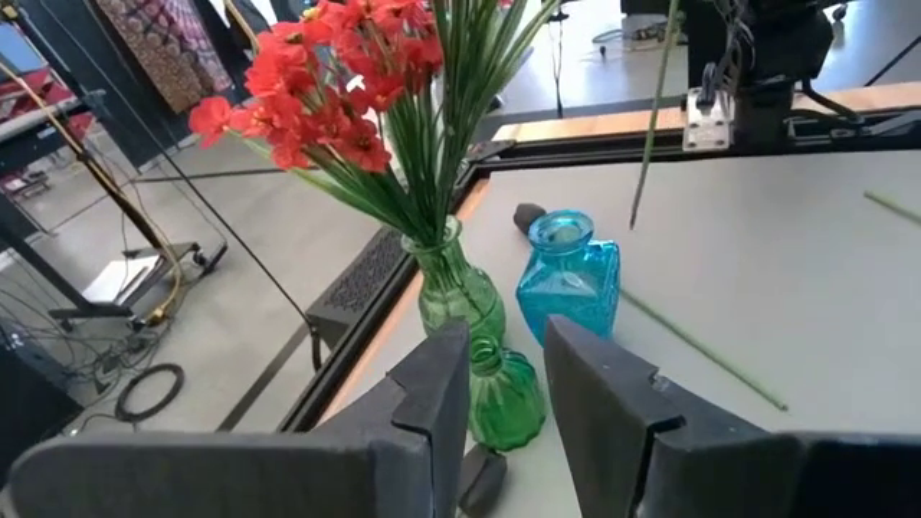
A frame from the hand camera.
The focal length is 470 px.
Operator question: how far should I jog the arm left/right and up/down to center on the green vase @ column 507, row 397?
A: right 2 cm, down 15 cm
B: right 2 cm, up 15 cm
A
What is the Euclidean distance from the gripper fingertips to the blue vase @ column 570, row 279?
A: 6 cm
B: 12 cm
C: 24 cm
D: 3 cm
C
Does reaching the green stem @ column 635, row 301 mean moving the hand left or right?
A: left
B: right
B
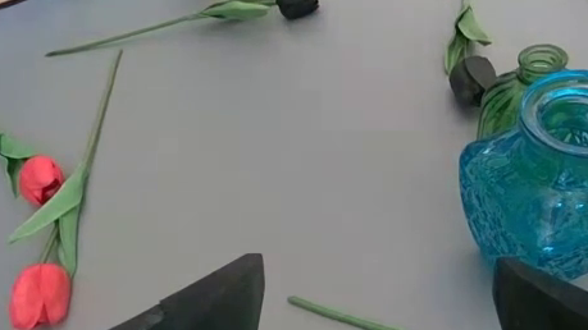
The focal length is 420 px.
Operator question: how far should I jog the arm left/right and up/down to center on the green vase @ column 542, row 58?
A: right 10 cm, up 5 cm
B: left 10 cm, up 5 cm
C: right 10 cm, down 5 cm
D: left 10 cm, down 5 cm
A
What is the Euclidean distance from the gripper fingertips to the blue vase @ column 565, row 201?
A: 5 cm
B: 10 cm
B
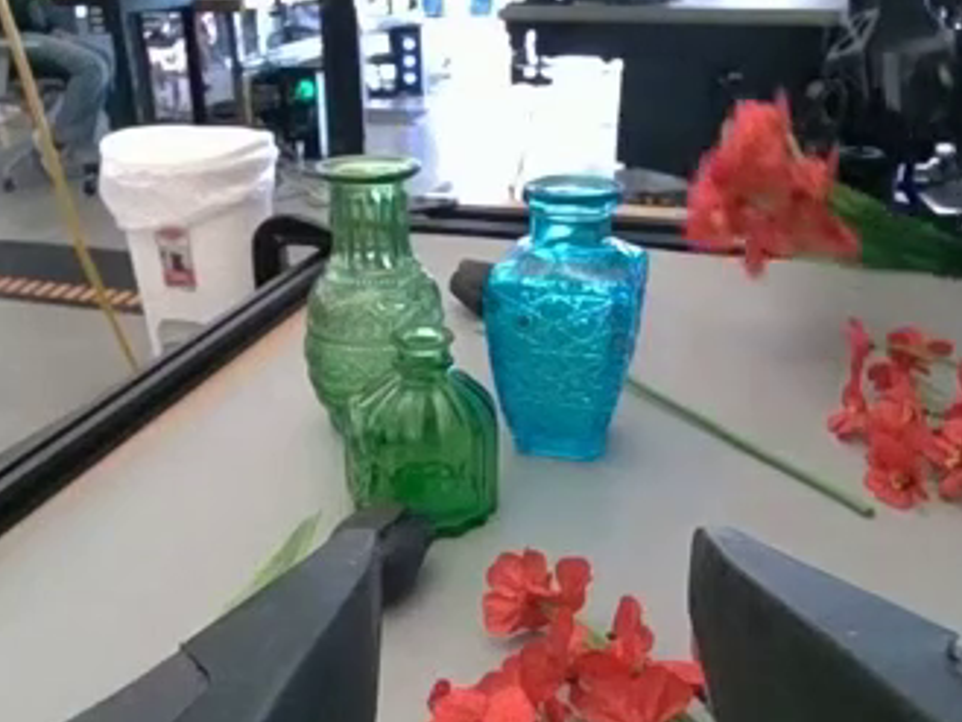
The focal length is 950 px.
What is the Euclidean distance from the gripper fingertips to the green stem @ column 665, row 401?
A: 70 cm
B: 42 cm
B
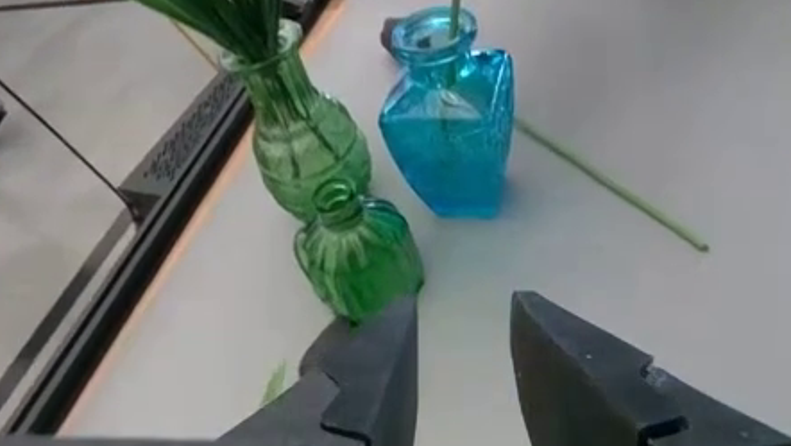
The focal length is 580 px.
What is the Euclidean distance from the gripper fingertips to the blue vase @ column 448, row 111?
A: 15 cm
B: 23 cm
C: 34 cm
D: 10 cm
B
